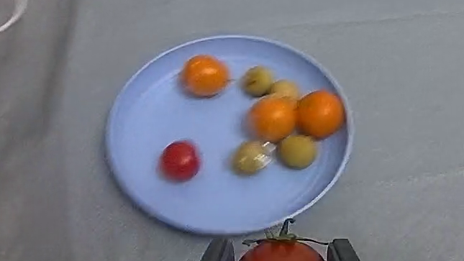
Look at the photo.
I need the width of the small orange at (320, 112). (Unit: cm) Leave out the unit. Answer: 3.7
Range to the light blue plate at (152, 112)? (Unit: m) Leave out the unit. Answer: 0.442
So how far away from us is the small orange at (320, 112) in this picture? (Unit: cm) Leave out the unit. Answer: 41.8
